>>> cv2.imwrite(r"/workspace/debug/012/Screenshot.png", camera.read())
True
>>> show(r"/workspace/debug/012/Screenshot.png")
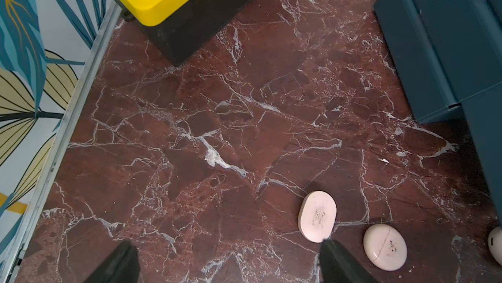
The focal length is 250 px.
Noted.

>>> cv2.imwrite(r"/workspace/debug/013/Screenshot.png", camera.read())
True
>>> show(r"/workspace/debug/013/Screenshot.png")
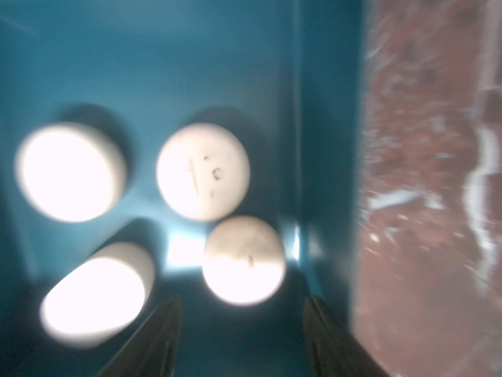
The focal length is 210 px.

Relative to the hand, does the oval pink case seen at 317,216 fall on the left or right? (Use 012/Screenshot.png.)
right
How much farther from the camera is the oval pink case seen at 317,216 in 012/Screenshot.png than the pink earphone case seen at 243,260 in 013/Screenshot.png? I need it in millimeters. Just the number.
193
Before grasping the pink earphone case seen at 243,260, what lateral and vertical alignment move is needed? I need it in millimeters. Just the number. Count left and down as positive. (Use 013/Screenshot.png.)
-1, 0
